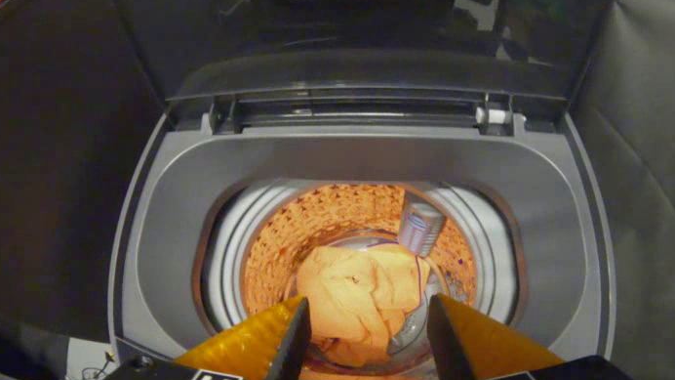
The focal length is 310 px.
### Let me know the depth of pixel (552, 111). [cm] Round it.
20 cm

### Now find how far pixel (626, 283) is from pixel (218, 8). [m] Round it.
0.79 m

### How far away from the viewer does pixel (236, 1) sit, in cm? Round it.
17 cm

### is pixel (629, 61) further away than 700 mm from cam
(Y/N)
N

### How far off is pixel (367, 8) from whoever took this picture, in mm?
166 mm

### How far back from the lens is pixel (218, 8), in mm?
170 mm

